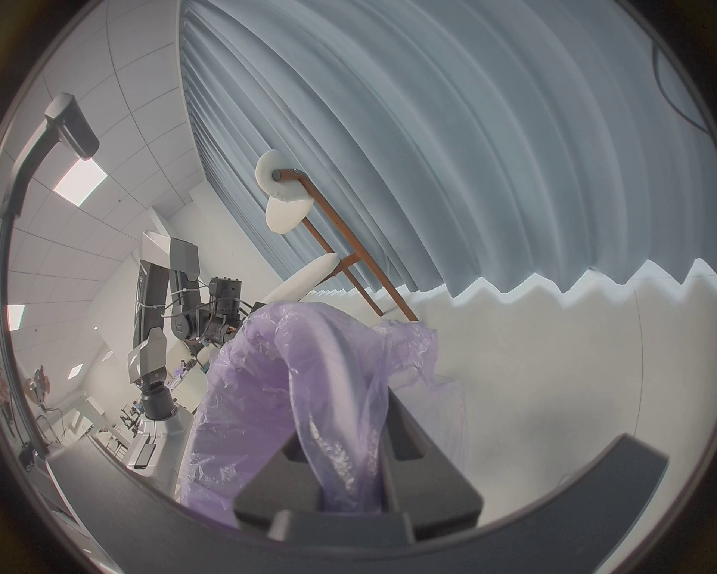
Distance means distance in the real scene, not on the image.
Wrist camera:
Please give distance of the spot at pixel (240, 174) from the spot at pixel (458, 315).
distance from the spot at pixel (240, 174) to the spot at pixel (458, 315) is roughly 1.927 m
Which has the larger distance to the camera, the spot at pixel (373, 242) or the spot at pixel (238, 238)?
Between the spot at pixel (373, 242) and the spot at pixel (238, 238), the more distant from the lens is the spot at pixel (238, 238).
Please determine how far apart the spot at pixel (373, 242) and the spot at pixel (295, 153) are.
From the spot at pixel (373, 242) to the spot at pixel (295, 153) it is 0.569 m.
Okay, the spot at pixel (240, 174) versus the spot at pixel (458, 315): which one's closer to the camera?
Between the spot at pixel (458, 315) and the spot at pixel (240, 174), the nearer to the camera turns out to be the spot at pixel (458, 315).
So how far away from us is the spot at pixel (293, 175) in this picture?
From the viewpoint of this photo, the spot at pixel (293, 175) is 0.450 m away.
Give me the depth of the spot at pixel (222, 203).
The spot at pixel (222, 203) is at a depth of 2.711 m.
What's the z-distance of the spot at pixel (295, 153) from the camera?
The spot at pixel (295, 153) appears at a camera distance of 0.771 m.
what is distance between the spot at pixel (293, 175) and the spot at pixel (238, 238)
As the crow flies, the spot at pixel (293, 175) to the spot at pixel (238, 238) is 3.042 m.
